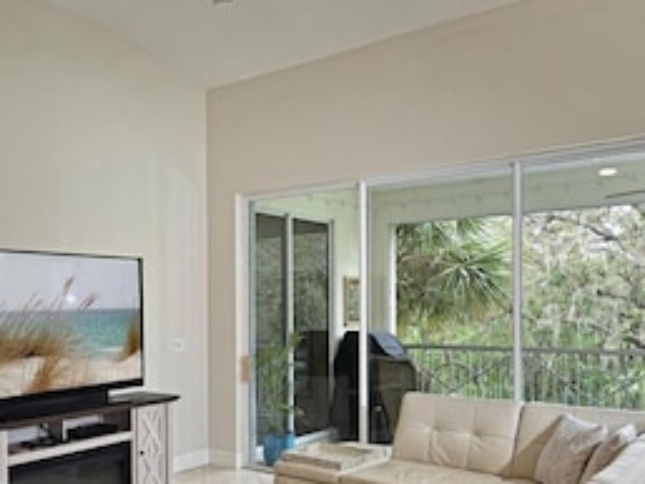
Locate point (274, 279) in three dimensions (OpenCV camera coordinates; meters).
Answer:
(-0.43, 0.36, 5.78)

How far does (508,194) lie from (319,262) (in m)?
1.68

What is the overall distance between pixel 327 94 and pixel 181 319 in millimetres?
2232

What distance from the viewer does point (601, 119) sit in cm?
415

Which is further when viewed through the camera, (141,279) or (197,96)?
(197,96)

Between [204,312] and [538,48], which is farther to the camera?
[204,312]

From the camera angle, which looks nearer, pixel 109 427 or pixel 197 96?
pixel 109 427

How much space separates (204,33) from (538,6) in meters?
2.33

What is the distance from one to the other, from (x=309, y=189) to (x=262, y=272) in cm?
88

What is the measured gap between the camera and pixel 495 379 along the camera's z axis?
454cm

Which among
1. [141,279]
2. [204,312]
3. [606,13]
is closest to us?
[606,13]

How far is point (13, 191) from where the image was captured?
4401mm

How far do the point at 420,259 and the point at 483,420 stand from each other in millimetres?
1477

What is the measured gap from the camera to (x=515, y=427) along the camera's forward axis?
12.4 ft

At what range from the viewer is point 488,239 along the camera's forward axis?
471cm

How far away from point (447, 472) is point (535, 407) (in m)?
0.64

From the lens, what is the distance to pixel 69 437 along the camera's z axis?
411 cm

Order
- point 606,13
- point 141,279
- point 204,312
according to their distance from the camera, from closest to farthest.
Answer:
point 606,13 → point 141,279 → point 204,312

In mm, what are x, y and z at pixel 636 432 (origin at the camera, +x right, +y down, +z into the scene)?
(1562, 967, 3279)

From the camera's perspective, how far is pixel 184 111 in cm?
581

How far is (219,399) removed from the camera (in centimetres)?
571

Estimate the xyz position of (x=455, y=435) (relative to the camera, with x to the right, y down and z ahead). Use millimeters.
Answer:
(797, 1182, 3924)

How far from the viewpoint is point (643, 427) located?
3.37 m
